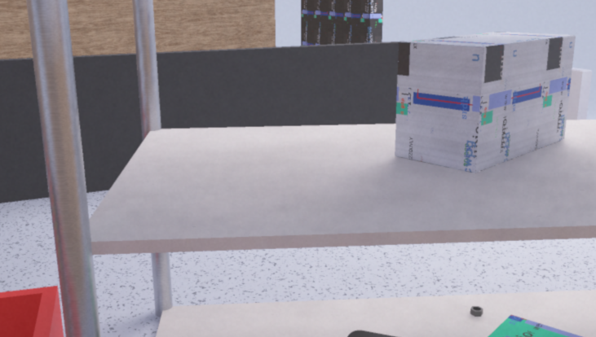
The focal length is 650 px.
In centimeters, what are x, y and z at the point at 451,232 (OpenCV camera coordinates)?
(7.2, 3.0, 30.7)

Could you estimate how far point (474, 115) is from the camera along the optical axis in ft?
1.28

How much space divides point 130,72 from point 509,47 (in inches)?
24.75

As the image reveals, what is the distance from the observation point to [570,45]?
18.17 inches

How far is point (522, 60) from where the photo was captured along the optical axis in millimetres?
414

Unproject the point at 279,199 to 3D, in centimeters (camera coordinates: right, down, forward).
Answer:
(-1.0, 1.7, 35.2)

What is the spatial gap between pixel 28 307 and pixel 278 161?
0.20m

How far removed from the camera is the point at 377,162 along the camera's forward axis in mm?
427

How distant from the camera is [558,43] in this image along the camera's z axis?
44.7 centimetres

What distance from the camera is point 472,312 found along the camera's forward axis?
55.7 centimetres

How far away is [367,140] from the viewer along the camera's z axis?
48.8 centimetres

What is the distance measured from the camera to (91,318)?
299 mm

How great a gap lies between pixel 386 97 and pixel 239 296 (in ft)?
1.87

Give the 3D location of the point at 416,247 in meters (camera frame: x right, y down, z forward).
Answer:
(0.132, 0.088, 0.723)

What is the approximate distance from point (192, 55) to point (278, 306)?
18.93 inches

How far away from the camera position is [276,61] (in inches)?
39.02

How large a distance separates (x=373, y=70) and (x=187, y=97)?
12.29 inches
